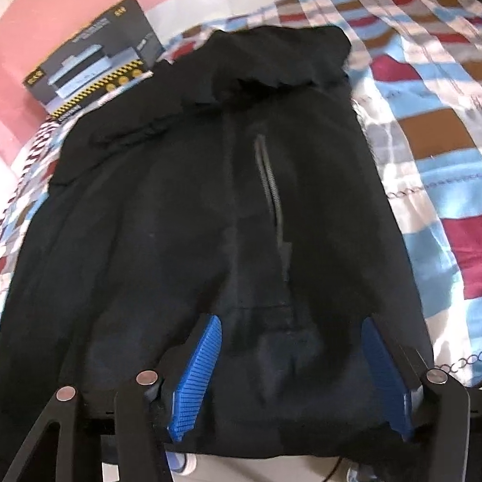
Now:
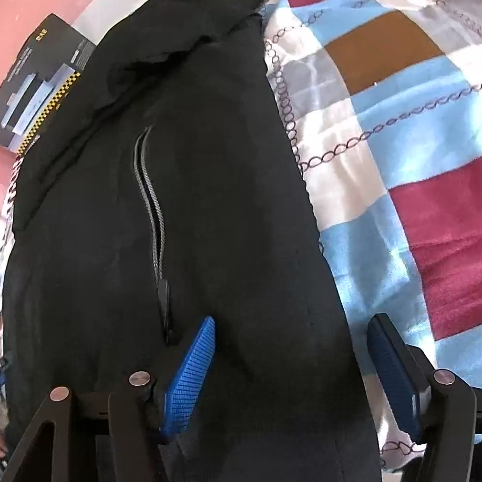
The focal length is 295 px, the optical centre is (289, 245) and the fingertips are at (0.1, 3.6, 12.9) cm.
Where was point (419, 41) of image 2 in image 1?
[462, 134]
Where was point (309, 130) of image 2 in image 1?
[387, 175]
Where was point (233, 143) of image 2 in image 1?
[349, 169]
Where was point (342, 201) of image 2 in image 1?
[408, 221]
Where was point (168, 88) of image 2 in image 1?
[274, 111]
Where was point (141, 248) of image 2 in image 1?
[259, 221]
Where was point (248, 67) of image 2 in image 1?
[353, 120]
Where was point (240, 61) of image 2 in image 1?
[348, 114]
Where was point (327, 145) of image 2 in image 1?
[399, 187]
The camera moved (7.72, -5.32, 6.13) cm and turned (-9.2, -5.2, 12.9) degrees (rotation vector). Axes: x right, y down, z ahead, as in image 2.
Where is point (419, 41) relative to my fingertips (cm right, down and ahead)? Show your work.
Same point in image 1: (462, 134)
Lens distortion: too large to triangulate
Depth ≈ 14.7 cm
Right of the camera ≈ 8.7 cm
Down from the camera ≈ -13.6 cm
Offset = (right, down, depth) - fingertips = (8.7, -13.6, 14.7) - (0.1, 3.6, 12.9) = (8.6, -17.2, 1.8) cm
Is that point where the fingertips would close? no
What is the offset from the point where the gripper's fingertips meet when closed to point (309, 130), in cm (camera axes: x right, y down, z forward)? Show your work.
Same point in image 1: (387, 175)
Lens distortion: too large to triangulate
Depth ≈ 16.6 cm
Right of the camera ≈ 1.2 cm
Down from the camera ≈ -6.9 cm
Offset = (right, down, depth) - fingertips = (1.2, -6.9, 16.6) - (0.1, 3.6, 12.9) = (1.1, -10.5, 3.7) cm
Is that point where the fingertips would close? no
